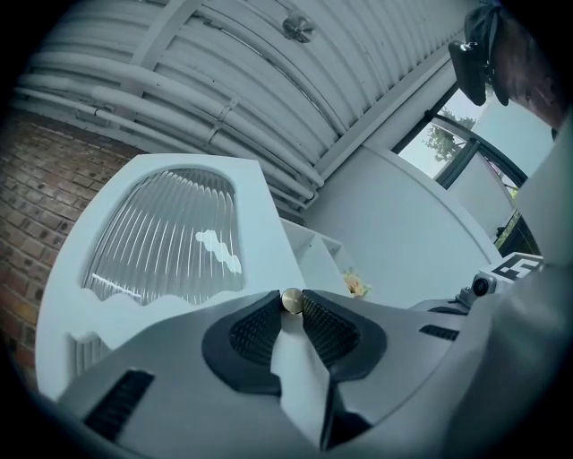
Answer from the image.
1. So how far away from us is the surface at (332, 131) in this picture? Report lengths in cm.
125.2 centimeters
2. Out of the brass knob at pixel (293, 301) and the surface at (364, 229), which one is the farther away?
the surface at (364, 229)
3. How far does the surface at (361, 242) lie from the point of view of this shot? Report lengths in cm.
103.7 centimeters
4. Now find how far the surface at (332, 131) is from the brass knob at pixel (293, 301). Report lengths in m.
1.659 meters
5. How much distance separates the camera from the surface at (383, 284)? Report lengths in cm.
82.5 centimeters
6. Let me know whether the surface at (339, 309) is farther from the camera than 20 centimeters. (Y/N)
N
